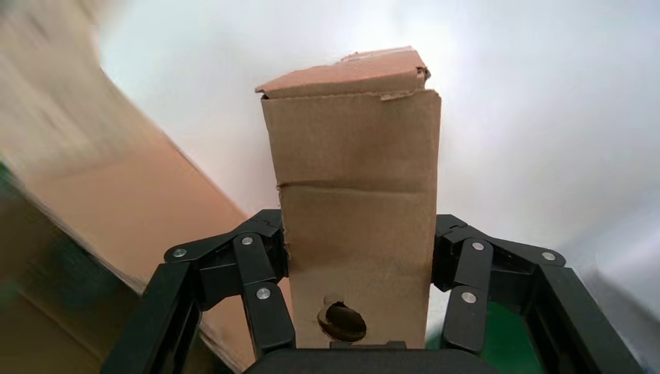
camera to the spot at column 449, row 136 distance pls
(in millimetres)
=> 424 millimetres
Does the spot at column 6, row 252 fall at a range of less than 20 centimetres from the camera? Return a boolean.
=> false
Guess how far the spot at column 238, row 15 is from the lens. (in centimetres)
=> 37.8 centimetres
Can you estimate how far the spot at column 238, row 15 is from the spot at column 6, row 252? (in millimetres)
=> 447 millimetres
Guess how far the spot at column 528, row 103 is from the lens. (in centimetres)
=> 40.8 centimetres
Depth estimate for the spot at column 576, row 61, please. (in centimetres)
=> 39.1 centimetres
